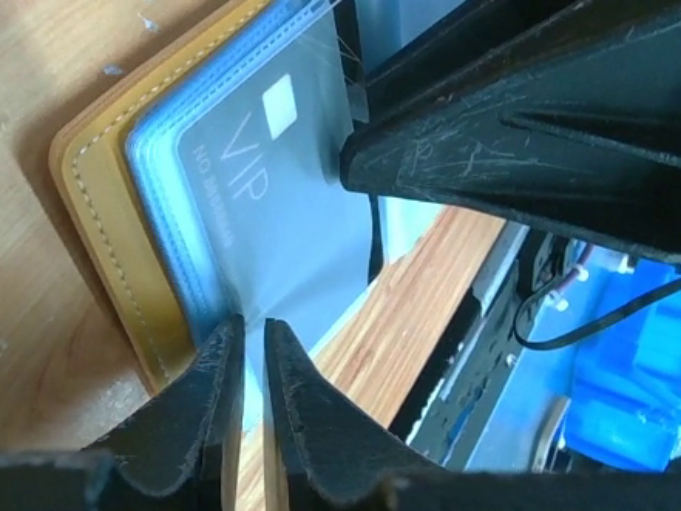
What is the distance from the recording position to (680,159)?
0.143 metres

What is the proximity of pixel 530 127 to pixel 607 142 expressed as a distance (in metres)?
0.016

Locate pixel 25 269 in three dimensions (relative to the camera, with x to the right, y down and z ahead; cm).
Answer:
(-5.1, 0.2, 10.2)

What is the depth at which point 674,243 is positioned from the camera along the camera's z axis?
0.516 feet

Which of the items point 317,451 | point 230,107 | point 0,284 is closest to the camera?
point 317,451

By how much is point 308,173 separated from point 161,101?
4.5cm

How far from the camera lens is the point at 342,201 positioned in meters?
0.163

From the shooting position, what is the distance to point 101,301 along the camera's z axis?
0.391 feet

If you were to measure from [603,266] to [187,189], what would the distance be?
672 mm

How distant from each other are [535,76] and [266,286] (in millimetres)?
69

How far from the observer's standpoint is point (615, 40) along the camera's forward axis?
126 millimetres

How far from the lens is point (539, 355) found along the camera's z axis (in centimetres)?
55.7

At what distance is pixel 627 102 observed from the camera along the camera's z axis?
14.2 centimetres

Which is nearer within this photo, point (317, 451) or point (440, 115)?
point (317, 451)

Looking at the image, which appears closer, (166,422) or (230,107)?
(166,422)

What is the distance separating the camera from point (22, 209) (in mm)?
99

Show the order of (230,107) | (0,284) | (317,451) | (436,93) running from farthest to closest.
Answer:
1. (436,93)
2. (230,107)
3. (0,284)
4. (317,451)

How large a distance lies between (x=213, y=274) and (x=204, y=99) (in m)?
0.036

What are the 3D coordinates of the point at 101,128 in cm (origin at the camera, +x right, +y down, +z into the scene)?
(-3.8, -2.0, 10.2)

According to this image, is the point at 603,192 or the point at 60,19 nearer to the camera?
the point at 60,19

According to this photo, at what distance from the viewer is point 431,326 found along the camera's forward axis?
0.973 feet

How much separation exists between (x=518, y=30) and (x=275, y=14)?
5.8 cm

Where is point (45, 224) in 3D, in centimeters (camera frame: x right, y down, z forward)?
(-4.8, -0.5, 10.3)
